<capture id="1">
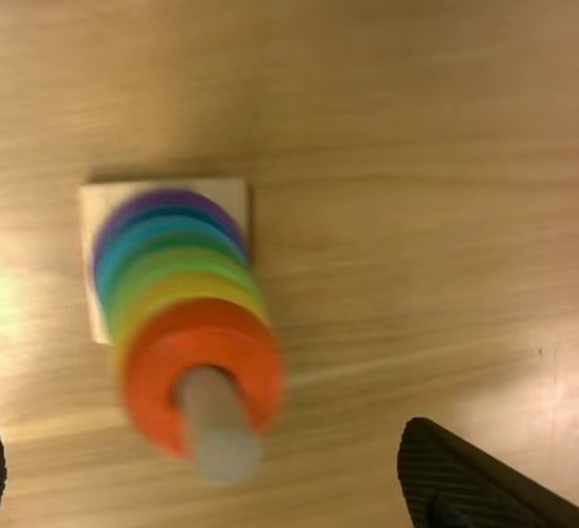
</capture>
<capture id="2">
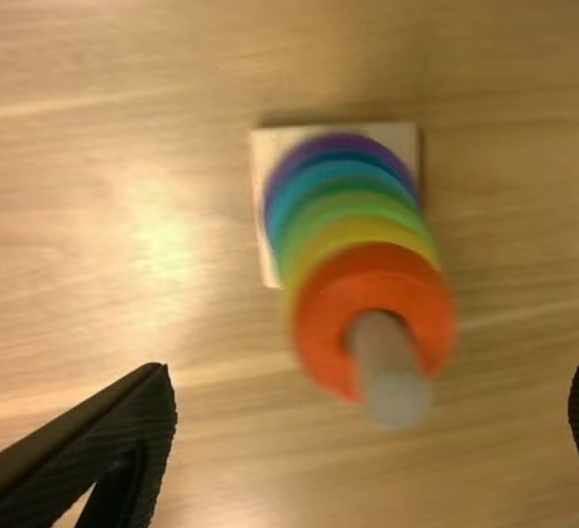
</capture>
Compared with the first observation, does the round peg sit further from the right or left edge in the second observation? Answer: Left.
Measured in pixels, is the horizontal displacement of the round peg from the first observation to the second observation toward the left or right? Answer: Right.
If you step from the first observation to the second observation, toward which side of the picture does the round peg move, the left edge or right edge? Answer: Right edge.
